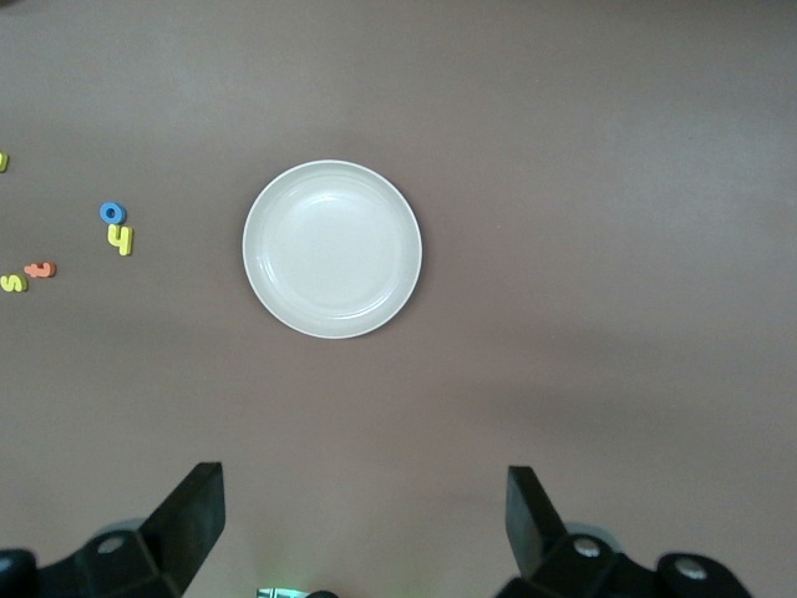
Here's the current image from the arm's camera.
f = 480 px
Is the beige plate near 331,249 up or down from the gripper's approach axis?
Up.
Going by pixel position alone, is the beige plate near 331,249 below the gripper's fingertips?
No.
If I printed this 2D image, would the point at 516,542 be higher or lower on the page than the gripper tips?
Lower.
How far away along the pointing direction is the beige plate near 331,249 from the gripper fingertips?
Approximately 0.403 m.
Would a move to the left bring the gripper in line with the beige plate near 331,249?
yes
